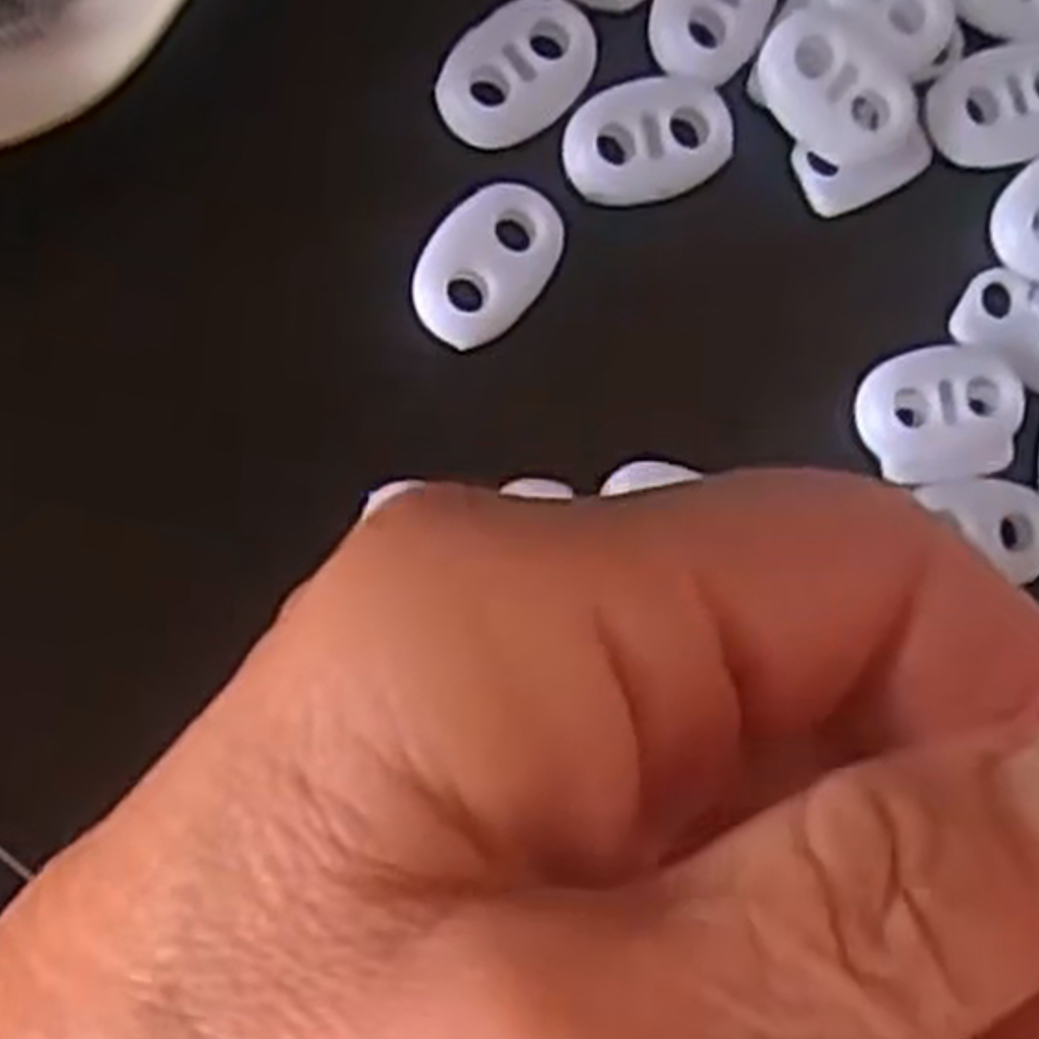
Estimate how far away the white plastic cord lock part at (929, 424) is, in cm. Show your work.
Edge pixels: (853, 415), (1024, 415)
Actual span ≈ 2.3 cm
Span in the image = 1024 − 853 = 171 px
Focal length ≈ 1480 px
Distance from the camera = focal length × actual span / span in the image = 1480 × 2.3 / 171 = 19.9 cm
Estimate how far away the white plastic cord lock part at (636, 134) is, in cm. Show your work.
Edge pixels: (562, 141), (733, 141)
Actual span ≈ 2.3 cm
Span in the image = 733 − 562 = 171 px
Distance from the camera = focal length × actual span / span in the image = 1480 × 2.3 / 171 = 19.9 cm
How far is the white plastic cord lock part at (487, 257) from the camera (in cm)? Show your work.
Edge pixels: (542, 195), (429, 333)
Actual span ≈ 2.3 cm
Span in the image = √((542 − 429)² + (333 − 195)²) = 178 px
Distance from the camera = focal length × actual span / span in the image = 1480 × 2.3 / 178 = 19.1 cm
